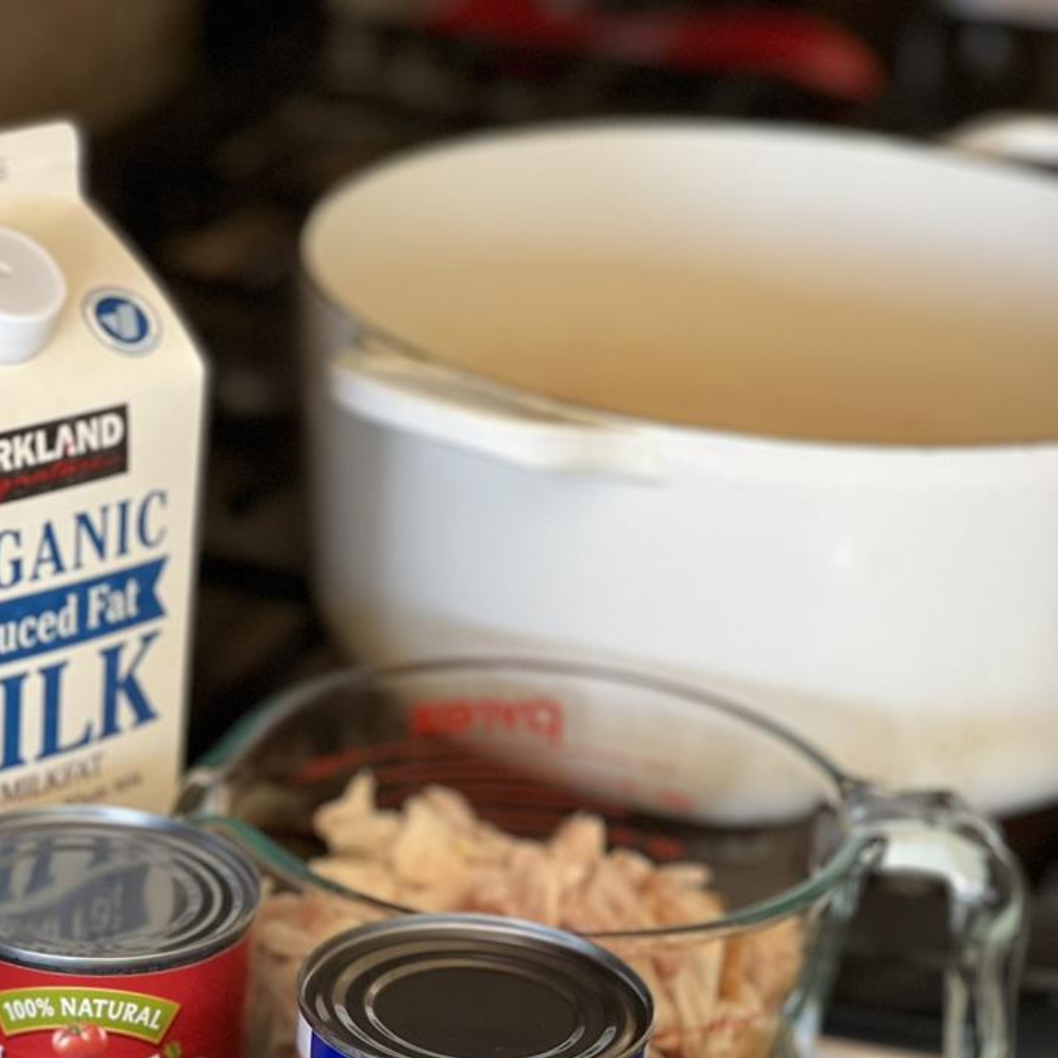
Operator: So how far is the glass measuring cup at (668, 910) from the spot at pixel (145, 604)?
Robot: ~0.143 m.
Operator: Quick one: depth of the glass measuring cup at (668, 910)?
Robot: ~0.945 m.
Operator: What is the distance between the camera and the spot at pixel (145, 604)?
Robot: ~0.919 m.
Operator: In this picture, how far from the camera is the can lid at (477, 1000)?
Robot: ~0.836 m.
